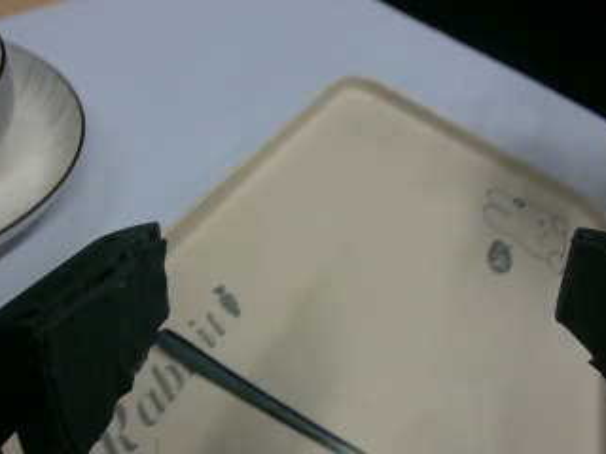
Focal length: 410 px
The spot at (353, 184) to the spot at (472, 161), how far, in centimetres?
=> Close to 12.6 cm.
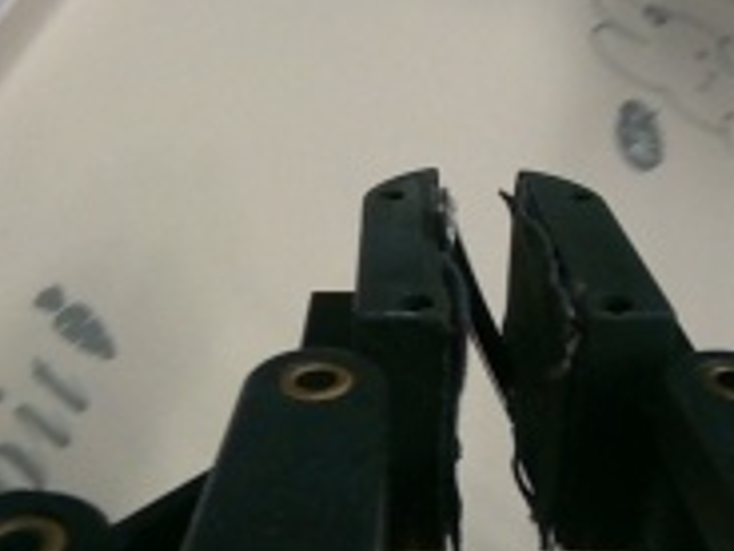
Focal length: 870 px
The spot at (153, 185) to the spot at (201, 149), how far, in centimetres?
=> Close to 1.7 cm.
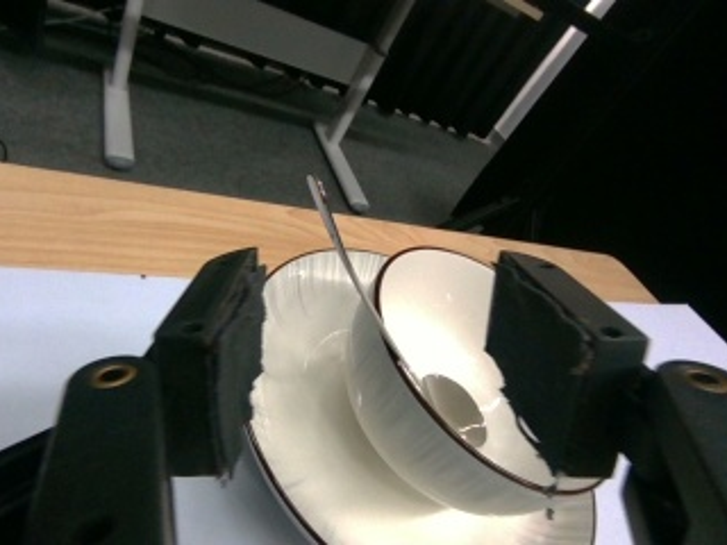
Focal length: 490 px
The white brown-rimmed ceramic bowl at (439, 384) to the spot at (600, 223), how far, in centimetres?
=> Close to 134.5 cm.
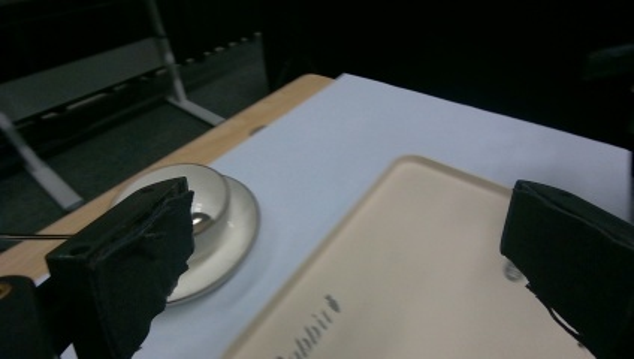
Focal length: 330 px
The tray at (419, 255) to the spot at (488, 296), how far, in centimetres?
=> Close to 7.4 cm.
